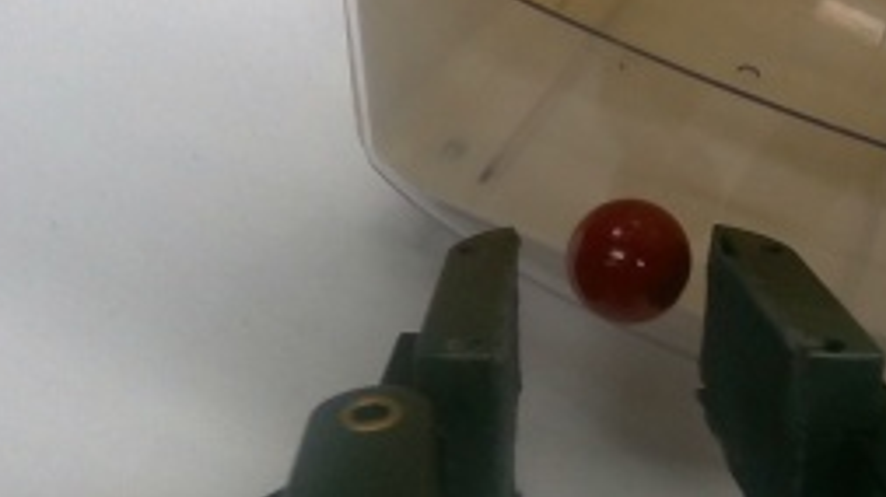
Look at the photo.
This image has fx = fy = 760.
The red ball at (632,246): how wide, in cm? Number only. 1.4
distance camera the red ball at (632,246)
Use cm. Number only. 8.4
